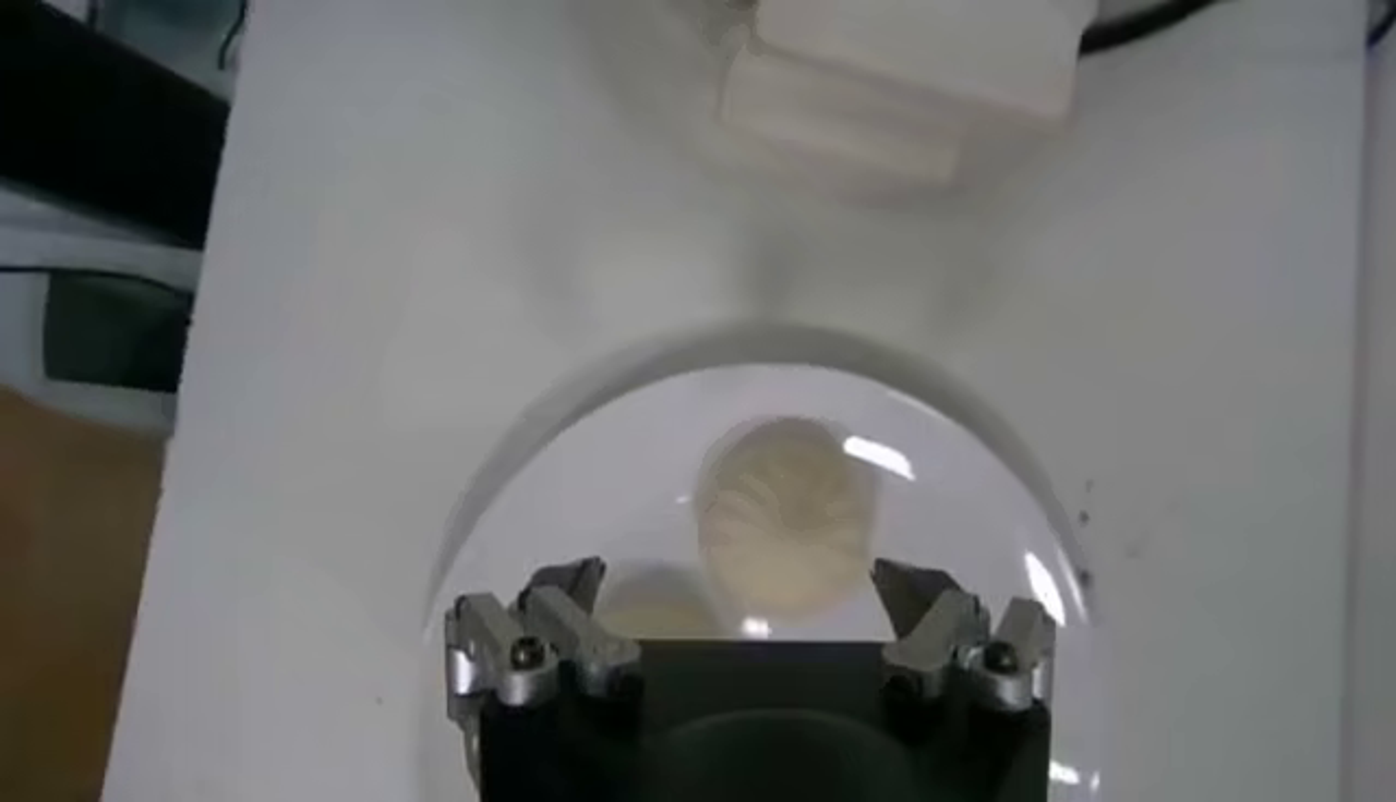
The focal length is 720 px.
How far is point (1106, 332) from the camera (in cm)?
36.7
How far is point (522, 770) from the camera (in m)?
0.127
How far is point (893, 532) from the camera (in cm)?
34.5
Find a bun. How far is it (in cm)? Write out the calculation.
Pixel: (786, 506)
Opposite edges: (777, 620), (789, 417)
Apparent size = √((789 − 777)² + (620 − 417)²) = 203 px
Physical size ≈ 9.6 cm
Depth = focal length × physical size ÷ apparent size = 720 × 9.6 ÷ 203 = 34.0 cm
